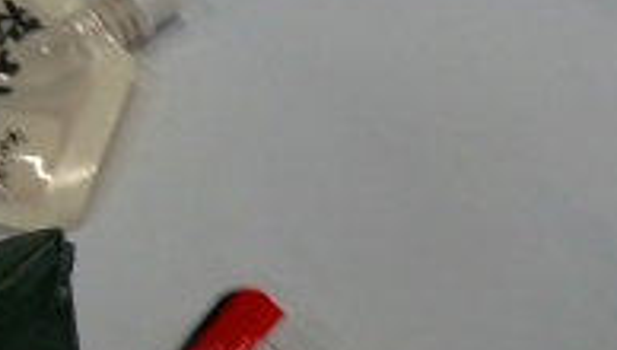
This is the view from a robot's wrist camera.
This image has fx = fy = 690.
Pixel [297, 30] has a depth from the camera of 232 mm.
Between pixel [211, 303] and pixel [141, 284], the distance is 19 mm.
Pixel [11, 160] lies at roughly 187 mm from the camera.
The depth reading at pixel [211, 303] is 173 mm.
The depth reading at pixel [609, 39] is 225 mm.
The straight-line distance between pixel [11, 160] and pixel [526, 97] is 149 mm.
